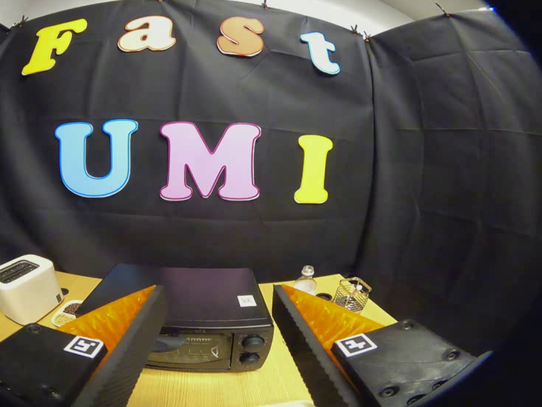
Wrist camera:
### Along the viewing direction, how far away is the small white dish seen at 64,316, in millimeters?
Looks like 389 millimeters.

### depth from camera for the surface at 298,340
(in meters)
0.09 meters from the camera.

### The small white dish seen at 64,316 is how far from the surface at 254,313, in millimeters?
~525 millimeters

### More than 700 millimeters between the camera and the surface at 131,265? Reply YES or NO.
NO.

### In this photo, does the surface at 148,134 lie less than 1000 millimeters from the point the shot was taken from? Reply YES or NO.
YES.

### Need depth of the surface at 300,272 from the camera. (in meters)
Looks like 1.02 meters.

